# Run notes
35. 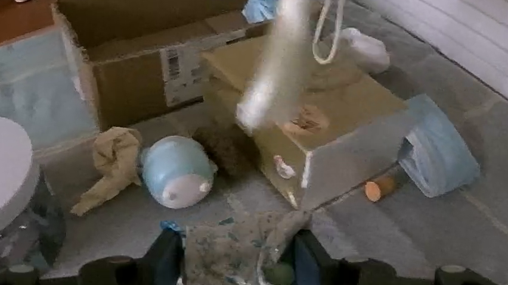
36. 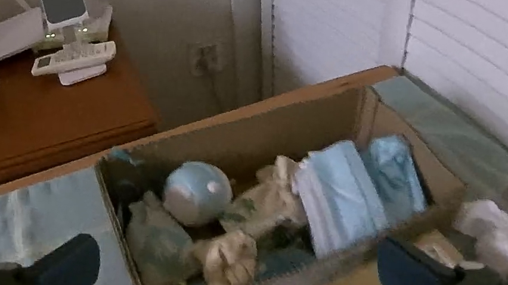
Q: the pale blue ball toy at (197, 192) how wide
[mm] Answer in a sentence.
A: My estimate is 47 mm.
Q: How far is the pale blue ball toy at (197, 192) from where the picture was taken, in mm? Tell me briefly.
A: Close to 299 mm.
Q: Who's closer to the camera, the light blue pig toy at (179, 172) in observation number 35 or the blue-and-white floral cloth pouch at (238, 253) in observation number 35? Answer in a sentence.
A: It's the blue-and-white floral cloth pouch.
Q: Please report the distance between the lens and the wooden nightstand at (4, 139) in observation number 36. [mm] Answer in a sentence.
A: It's 527 mm away.
